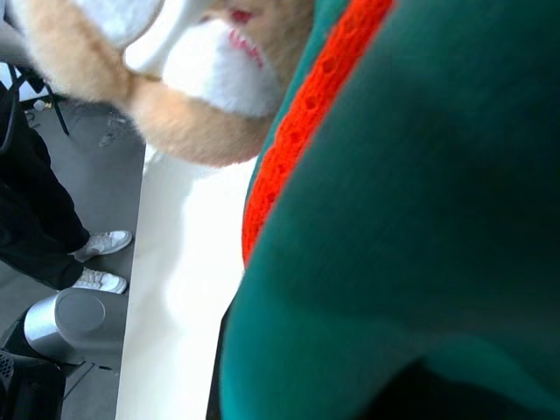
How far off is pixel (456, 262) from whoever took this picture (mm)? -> I'd say 62 millimetres.
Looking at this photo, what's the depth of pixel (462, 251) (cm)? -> It's about 6.2 centimetres away.
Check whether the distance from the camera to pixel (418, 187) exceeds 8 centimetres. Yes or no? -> No.
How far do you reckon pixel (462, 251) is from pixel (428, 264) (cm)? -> About 0.6 centimetres.
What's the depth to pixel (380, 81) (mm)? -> 59 millimetres or so.
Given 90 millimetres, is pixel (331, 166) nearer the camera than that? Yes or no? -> Yes.
